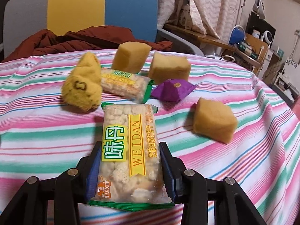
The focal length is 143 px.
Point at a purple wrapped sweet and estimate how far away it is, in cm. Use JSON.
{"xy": [171, 89], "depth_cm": 20.5}
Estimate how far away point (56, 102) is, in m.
0.189
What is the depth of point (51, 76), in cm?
24.4
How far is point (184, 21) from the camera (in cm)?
99.5
